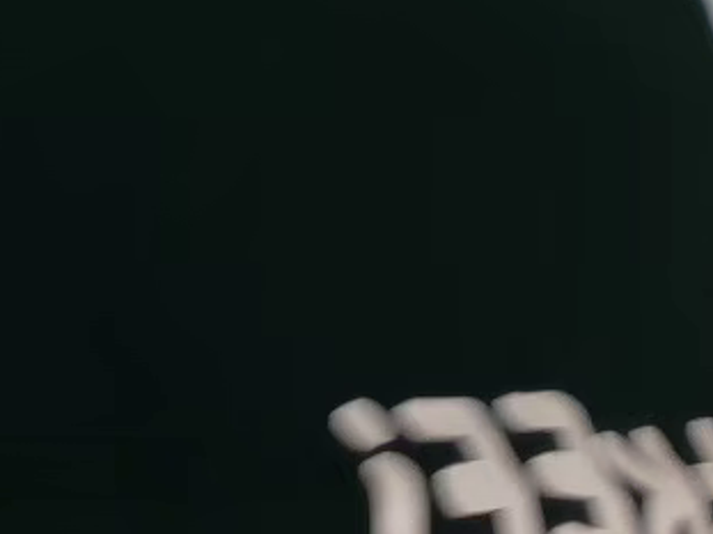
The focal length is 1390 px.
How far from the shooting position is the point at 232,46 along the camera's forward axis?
1.246 feet

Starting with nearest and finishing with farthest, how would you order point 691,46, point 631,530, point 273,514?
point 273,514, point 631,530, point 691,46

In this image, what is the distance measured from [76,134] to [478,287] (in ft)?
0.418

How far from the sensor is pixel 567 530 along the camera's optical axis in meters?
0.357

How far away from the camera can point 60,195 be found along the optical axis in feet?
1.001

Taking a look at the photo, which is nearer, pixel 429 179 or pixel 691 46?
pixel 429 179

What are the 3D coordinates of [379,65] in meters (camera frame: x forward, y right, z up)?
(0.426, 0.007, 0.062)

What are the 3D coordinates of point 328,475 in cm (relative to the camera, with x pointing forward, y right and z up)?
(30.9, -0.6, -4.6)

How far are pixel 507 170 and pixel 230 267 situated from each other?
5.53 inches

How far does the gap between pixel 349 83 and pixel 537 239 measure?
0.077m

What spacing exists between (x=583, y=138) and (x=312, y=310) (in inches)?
7.19

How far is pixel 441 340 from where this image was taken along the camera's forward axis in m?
0.368

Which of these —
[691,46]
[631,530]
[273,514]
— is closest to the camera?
[273,514]

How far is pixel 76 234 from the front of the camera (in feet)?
0.988

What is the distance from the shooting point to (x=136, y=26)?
0.357 meters

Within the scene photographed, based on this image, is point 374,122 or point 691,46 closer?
point 374,122

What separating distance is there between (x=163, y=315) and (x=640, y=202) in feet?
0.773

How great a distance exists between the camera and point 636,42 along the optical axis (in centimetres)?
56.5

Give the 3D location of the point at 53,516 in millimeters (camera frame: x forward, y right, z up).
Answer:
(256, -55, -45)

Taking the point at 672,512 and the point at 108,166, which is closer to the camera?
the point at 108,166

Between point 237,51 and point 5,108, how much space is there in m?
0.087

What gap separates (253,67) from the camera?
1.249 ft

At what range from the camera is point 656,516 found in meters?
0.387
